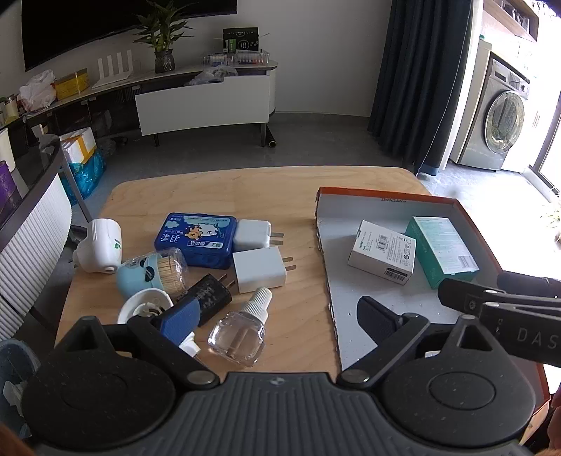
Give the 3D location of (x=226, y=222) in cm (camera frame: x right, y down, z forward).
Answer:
(-5.0, -2.2, 25.6)

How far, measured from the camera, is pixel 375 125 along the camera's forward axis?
124.3 centimetres

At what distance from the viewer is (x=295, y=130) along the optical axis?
4.228 ft

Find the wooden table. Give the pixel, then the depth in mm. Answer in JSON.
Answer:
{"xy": [224, 189], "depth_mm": 343}

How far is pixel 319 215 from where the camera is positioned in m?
0.301

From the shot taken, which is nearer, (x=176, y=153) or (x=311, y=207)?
(x=311, y=207)

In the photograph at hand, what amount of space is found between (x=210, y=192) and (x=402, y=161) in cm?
107.5

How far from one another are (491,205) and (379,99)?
0.822 meters

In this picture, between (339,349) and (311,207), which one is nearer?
(339,349)

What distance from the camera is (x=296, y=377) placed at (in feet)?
0.202

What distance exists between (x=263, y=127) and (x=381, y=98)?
0.667 metres

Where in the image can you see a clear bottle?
(238, 337)

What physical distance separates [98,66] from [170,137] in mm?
588

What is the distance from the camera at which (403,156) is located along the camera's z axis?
1127 millimetres

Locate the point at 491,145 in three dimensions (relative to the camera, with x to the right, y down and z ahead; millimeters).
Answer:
(1292, -595, 1116)

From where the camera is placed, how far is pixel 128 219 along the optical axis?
0.298m

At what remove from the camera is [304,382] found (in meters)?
0.060

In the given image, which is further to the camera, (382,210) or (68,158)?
(68,158)

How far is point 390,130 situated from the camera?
3.631 ft
